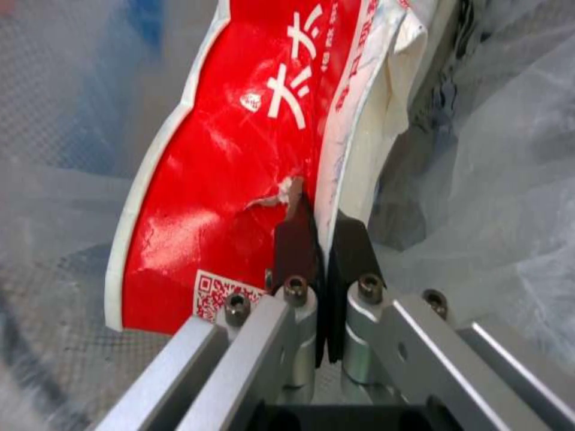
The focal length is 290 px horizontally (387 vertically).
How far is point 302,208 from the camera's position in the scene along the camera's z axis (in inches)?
5.04
